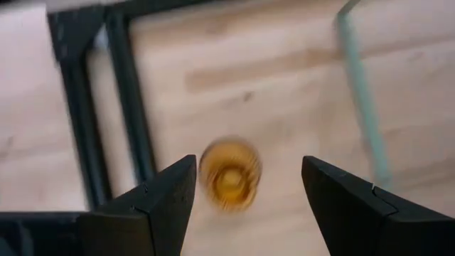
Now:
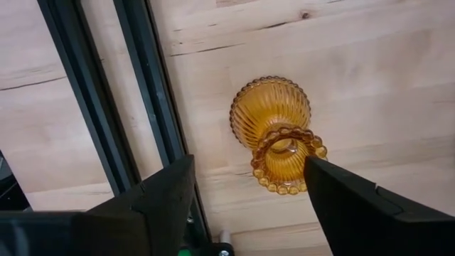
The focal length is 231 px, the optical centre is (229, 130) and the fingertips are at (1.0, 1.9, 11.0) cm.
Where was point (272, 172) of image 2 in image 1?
[226, 198]
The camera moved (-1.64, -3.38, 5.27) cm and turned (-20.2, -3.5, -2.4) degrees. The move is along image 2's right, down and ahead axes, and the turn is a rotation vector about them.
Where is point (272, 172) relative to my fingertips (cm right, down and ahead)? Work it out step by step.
Same point in image 1: (226, 198)
Lens distortion: small
Without the rotation = (226, 198) rotated by (20.2, 3.5, 2.4) degrees = (239, 115)
Disparity in y = 115 - 172 = -57 px
Pixels from centre = 115 - 130 = -15 px
Depth = (focal length × move down - pixels from centre × move ahead) / disparity = (231 × (-3.38) - (-15) × 5.27) / (-57) = (-780.78 - (-79.05)) / (-57) = -701.73 / (-57) = 12.3 cm
Right of the camera = (x - centre x) × depth / focal length = (272 - 229) × 12.3 / 231 = 2.3 cm
Down from the camera = (y - centre y) × depth / focal length = (172 - 130) × 12.3 / 231 = 2.2 cm
From the fingertips = (right, down, depth) - fingertips = (2.3, 2.2, 12.3) - (1.0, 1.9, 11.0) = (1.3, 0.3, 1.3) cm
Between the fingers? maybe
